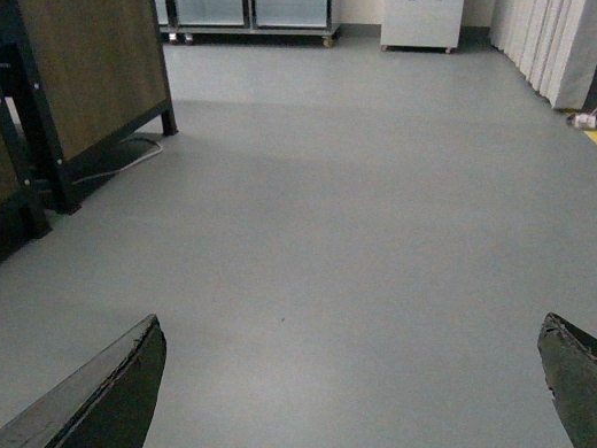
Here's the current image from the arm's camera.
Looking at this photo, what's the depth of the spot at pixel (566, 357)? Report lengths in centimetres.
Approximately 8.8 cm
Give an estimate of the distance between the spot at pixel (2, 129) and the spot at pixel (590, 408). Report lengths in centimetres.
Approximately 125.2 cm
Which is farther away in this picture, the spot at pixel (590, 408) or the spot at pixel (47, 171)?
The spot at pixel (47, 171)
How far into the scene is the spot at pixel (550, 362), counting from the camera? Report lengths in centimetres.
Approximately 9.4 cm
